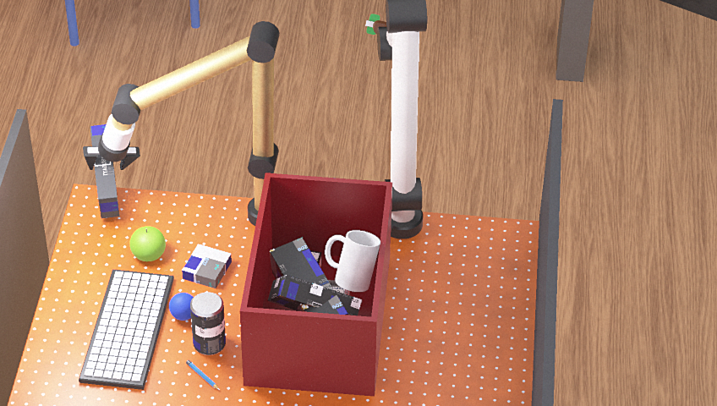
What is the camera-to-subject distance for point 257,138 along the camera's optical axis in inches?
149.32

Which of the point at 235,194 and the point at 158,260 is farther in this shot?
the point at 235,194

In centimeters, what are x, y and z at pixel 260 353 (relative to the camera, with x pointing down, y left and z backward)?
(29.0, 18.9, -357.2)

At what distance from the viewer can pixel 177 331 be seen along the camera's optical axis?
147.41 inches

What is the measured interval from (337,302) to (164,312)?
398mm

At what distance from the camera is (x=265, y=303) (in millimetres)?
3799

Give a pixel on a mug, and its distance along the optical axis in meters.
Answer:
(354, 260), 3.603 meters

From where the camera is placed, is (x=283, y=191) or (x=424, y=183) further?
(x=424, y=183)

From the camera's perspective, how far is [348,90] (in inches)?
219.75

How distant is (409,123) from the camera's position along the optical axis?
12.356 ft

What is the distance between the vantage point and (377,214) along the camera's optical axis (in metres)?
3.799

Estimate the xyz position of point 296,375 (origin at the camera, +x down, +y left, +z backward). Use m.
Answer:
(0.336, 0.121, -3.608)

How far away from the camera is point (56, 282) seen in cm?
383.5

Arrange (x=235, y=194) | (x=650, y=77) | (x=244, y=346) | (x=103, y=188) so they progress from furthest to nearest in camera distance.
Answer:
(x=650, y=77) → (x=235, y=194) → (x=103, y=188) → (x=244, y=346)

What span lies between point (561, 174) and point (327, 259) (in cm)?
180.6

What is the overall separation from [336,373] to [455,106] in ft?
6.790

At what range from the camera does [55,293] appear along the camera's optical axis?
381.5cm

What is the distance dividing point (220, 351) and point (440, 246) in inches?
21.41

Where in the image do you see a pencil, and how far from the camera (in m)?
(201, 374), 3.654 m
